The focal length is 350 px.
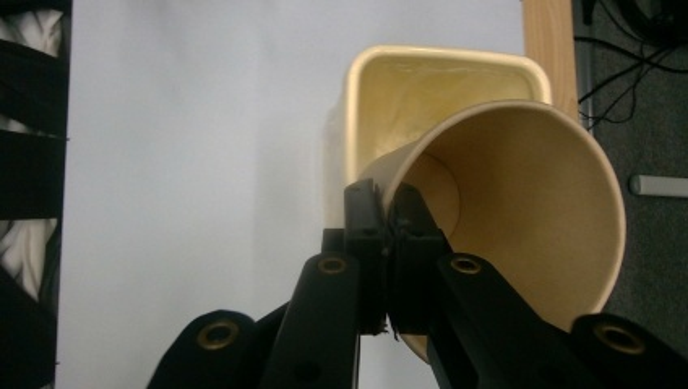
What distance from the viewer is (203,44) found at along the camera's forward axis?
35.9 centimetres

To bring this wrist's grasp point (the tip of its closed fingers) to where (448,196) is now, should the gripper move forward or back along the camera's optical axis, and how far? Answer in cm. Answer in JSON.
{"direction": "forward", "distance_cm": 8.9}

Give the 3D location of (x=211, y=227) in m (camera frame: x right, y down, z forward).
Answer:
(-0.130, 0.033, 0.348)

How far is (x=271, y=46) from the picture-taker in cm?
37.3

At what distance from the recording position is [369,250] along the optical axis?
78mm

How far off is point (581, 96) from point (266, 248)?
1304 millimetres

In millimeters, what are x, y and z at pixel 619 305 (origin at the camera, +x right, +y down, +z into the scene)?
(948, 384, 1203)

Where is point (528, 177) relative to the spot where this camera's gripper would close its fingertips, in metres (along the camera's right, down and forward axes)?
(0.066, -0.013, 0.030)

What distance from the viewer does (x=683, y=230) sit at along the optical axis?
50.42 inches

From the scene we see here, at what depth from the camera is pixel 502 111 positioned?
0.104m

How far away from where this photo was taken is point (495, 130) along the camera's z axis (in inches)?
5.16

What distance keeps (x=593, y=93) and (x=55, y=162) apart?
4.883 feet

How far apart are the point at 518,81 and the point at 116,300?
399 millimetres

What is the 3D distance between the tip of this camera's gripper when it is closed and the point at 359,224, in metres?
0.028

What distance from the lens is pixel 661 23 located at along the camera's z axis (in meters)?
1.268

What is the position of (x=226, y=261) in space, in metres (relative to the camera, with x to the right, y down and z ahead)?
(-0.116, 0.067, 0.349)

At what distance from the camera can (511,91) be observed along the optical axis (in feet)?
0.943

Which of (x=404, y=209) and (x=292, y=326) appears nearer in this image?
(x=292, y=326)

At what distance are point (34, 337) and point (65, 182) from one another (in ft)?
0.564

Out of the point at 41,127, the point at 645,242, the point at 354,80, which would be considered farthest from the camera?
the point at 645,242

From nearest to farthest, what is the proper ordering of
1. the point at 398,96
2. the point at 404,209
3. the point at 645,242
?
the point at 404,209 < the point at 398,96 < the point at 645,242

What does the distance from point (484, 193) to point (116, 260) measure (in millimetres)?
327

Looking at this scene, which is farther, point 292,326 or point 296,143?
point 296,143

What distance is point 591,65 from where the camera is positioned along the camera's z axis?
1.228 meters

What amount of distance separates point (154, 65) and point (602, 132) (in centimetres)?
140.9

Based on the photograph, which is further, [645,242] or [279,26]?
[645,242]

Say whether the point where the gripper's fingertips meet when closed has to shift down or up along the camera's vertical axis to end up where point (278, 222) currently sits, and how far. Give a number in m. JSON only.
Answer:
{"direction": "down", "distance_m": 0.023}
